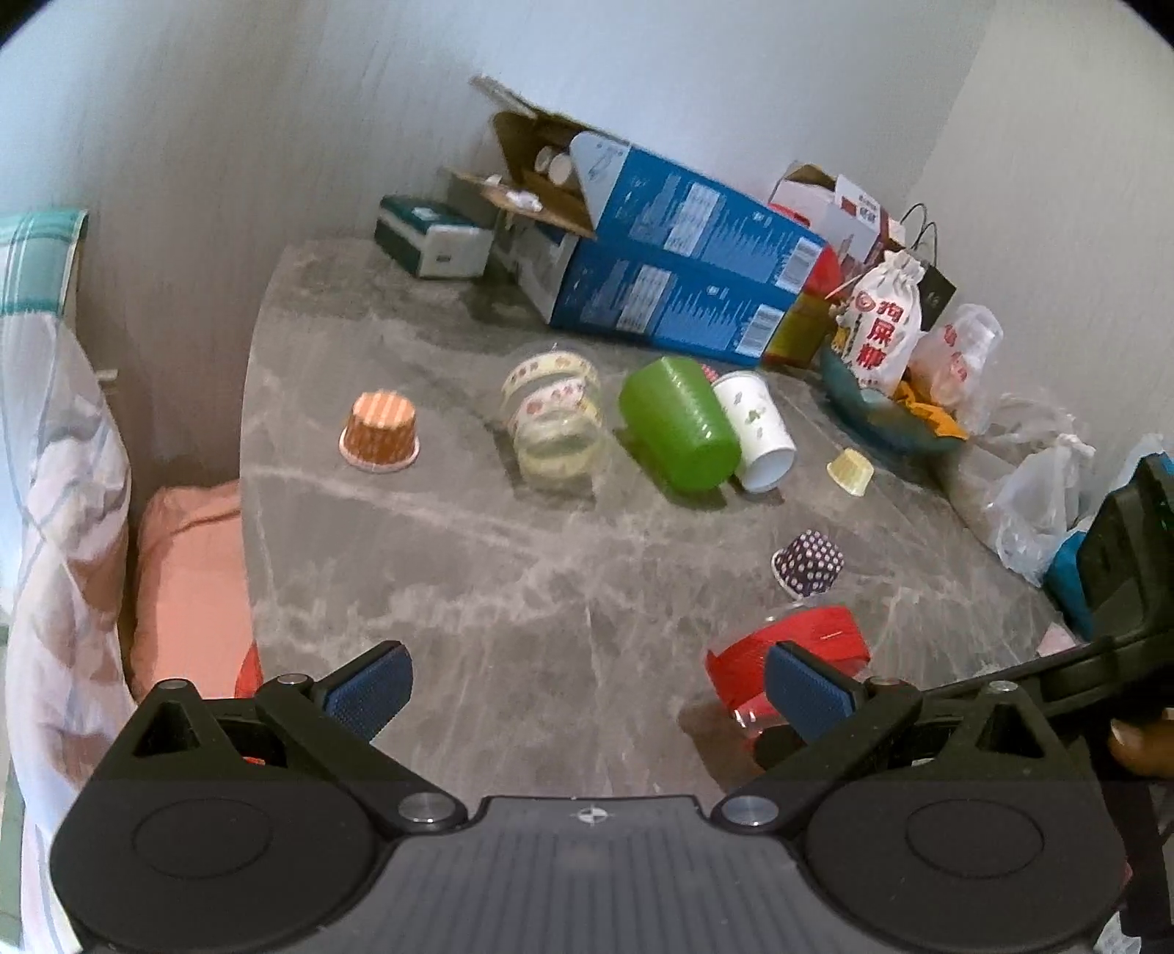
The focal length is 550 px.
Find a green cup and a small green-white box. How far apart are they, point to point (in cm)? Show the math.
Green cup: at (670, 409), depth ≈ 36.4 cm
Small green-white box: at (425, 236), depth ≈ 49.4 cm
Difference in the image plane ≈ 31.2 cm
Depth difference = 49.4 - 36.4 = 13.0 cm
Straight-line distance = √(difference in the image plane² + depth difference²) = √(31.2² + 13.0²) = 33.8 cm
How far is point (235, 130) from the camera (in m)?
0.401
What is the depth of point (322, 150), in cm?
47.6
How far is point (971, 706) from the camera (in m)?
0.077
